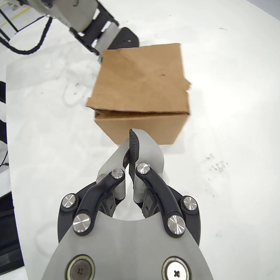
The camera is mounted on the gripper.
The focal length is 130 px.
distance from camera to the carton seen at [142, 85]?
11.4 centimeters
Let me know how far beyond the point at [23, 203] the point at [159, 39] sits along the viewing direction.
7.2 centimeters
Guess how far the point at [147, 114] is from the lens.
11.4 centimeters
